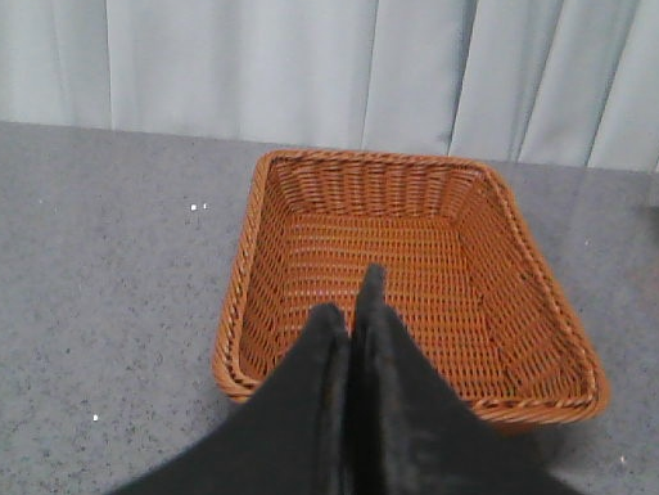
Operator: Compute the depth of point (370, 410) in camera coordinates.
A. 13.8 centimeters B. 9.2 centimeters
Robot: B.
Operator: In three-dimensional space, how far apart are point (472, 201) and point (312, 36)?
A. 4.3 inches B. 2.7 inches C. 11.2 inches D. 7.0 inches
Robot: C.
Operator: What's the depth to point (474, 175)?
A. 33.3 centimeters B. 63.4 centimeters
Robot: B.
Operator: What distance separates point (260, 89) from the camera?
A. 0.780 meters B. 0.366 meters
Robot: A.
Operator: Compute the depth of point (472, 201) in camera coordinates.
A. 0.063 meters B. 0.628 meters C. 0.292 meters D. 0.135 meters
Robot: B.
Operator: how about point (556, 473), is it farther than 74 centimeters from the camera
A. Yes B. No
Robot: B.
